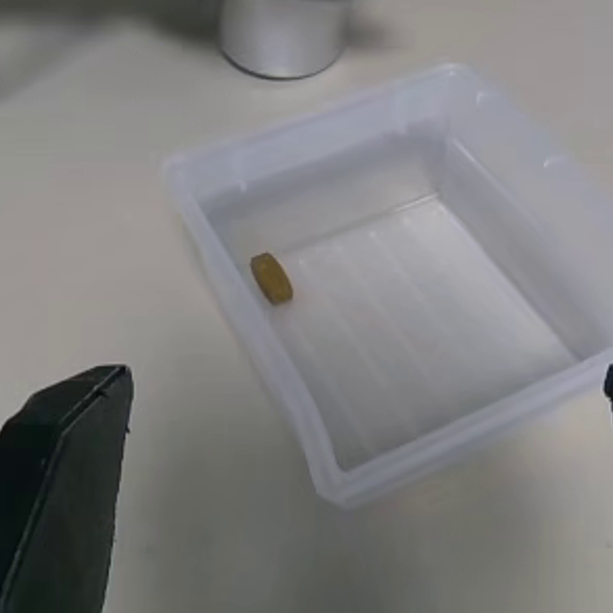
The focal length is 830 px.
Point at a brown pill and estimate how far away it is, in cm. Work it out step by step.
Position in the image: (266, 273)
Endpoints: (260, 256), (283, 303)
Size in pixels = sqrt((283 - 260)**2 + (303 - 256)**2) = 52 px
Real size ~ 1.6 cm
Depth = focal length * real size / size in pixels = 830 * 1.6 / 52 = 25.5 cm
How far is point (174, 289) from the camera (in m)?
0.264
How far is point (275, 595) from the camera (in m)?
0.204
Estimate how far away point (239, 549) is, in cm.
21.2
